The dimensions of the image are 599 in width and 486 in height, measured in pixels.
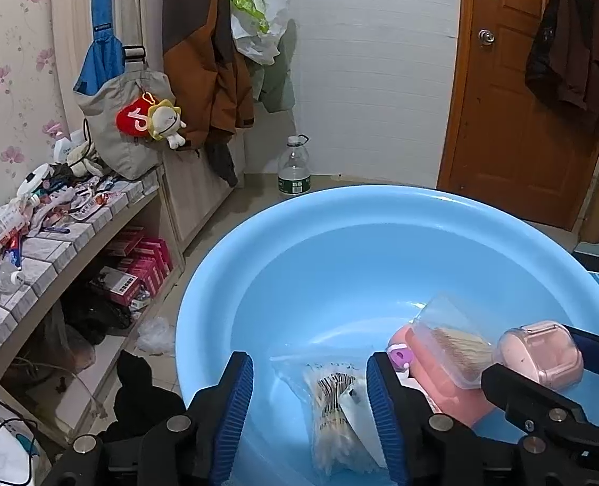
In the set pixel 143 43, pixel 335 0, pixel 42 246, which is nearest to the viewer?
pixel 42 246

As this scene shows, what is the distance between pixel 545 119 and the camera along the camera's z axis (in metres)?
1.156

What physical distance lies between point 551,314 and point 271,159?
1577 millimetres

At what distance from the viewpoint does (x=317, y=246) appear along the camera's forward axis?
0.241 metres

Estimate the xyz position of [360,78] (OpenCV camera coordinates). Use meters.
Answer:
(0.267, -0.747, 1.323)

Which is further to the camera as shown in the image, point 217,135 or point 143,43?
point 217,135

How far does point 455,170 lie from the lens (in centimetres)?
144.5

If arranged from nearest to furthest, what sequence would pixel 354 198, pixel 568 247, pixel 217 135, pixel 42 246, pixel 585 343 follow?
pixel 585 343 → pixel 354 198 → pixel 42 246 → pixel 217 135 → pixel 568 247

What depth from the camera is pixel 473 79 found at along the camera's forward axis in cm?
118.1

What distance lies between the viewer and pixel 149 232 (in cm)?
104.3

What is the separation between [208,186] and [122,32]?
71.0 cm

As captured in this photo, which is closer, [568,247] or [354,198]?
[354,198]

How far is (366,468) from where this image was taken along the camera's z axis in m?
0.144

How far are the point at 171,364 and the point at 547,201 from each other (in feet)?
6.139

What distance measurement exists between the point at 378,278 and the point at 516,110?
1.480m

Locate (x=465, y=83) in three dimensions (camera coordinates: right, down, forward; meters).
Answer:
(0.722, -0.735, 1.201)

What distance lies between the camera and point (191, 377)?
114 mm

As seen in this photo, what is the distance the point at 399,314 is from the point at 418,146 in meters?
1.387

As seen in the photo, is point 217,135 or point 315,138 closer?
point 217,135

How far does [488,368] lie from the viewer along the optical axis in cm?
11.8

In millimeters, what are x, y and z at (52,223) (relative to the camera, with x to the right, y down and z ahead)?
(-635, -69, 669)

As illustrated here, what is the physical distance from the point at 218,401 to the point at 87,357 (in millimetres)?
923

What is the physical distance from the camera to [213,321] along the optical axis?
153 mm
